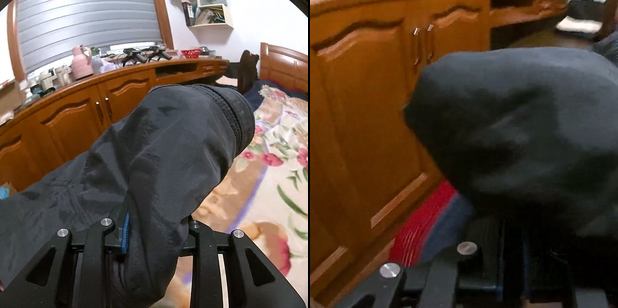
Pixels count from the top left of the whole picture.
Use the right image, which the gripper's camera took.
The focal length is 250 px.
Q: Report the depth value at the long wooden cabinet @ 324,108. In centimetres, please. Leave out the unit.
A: 49.2
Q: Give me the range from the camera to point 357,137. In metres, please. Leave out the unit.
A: 0.598
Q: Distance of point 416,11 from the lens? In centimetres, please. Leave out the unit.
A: 60.0
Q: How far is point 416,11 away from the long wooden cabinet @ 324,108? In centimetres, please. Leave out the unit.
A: 35.3
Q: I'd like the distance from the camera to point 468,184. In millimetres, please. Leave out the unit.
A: 78
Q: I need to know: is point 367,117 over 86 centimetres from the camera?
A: No.
